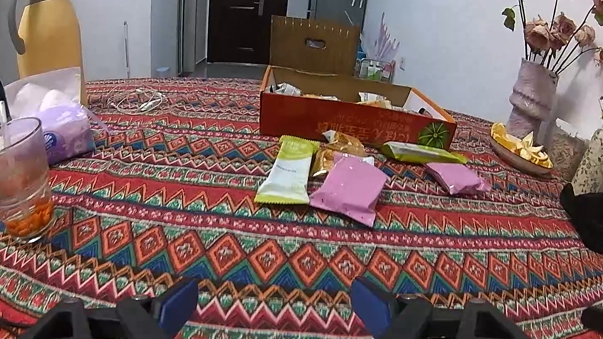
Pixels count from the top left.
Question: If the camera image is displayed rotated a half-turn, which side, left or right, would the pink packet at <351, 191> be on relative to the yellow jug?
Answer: Left.

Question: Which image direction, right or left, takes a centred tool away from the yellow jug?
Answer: Right.

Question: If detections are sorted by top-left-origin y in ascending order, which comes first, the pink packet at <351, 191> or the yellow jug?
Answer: The yellow jug.

